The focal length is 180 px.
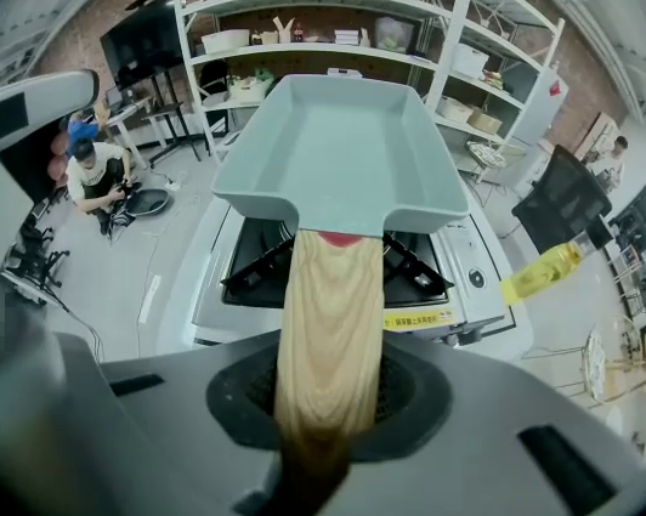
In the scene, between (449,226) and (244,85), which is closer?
(449,226)

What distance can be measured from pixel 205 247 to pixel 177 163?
2.368 meters

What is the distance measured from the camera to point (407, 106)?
151 mm

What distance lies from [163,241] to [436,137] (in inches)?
68.12

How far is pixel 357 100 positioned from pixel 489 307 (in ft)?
0.914

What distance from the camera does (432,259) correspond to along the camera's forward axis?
182 mm

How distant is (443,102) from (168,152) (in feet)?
10.716

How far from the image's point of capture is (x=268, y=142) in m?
0.137

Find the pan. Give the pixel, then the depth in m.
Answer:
[340, 149], 0.148 m

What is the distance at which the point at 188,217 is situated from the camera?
4.353ft

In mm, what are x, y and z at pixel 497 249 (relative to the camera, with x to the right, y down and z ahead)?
(356, -8, 290)

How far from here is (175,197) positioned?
142.5 cm

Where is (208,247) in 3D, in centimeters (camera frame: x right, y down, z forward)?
(-18.6, -1.4, 27.1)

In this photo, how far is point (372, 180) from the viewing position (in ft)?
0.463

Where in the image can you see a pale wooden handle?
(330,296)

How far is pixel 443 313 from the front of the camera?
0.522 ft

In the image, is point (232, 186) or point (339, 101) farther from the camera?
point (339, 101)

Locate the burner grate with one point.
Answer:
[418, 274]

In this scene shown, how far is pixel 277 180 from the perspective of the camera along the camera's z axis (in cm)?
13.5

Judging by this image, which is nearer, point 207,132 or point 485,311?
point 485,311
